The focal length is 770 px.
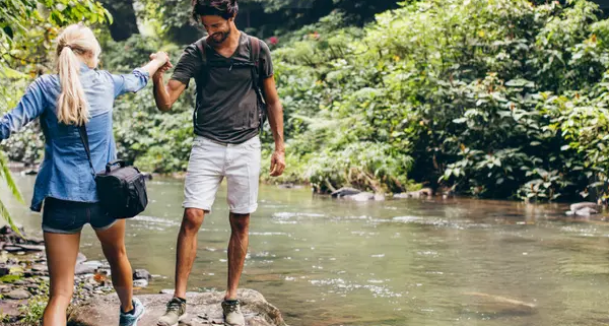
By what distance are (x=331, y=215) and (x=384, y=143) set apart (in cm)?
572

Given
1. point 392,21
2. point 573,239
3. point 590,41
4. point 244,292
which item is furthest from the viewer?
point 392,21

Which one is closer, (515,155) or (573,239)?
(573,239)

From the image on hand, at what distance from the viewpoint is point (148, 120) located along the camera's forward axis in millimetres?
29432

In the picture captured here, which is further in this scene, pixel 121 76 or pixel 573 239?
pixel 573 239

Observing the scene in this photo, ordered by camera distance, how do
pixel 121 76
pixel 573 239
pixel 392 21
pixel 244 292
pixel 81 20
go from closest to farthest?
pixel 121 76 < pixel 244 292 < pixel 81 20 < pixel 573 239 < pixel 392 21

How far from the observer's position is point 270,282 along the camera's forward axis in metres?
7.09

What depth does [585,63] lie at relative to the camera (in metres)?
15.4

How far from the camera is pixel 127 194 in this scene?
3.83 meters

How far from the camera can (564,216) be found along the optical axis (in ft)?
41.4

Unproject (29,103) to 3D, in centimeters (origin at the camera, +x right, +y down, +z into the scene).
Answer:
(-133, -29, 372)

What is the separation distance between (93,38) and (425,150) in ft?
46.3

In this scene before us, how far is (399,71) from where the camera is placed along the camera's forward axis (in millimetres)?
17681

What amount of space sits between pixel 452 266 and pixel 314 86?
53.4ft

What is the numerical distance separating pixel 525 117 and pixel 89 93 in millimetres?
13037

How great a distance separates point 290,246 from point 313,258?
3.31 ft

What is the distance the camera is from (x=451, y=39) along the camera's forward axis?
17.0 metres

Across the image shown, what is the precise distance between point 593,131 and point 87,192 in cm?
1168

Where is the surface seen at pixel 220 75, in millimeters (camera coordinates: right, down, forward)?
(-509, -528, 4702)

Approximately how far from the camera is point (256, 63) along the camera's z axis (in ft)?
15.6

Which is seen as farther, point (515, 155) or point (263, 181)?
point (263, 181)

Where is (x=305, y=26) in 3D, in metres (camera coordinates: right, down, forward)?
(0.01, -5.15, 29.57)

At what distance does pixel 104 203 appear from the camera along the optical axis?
12.7 ft
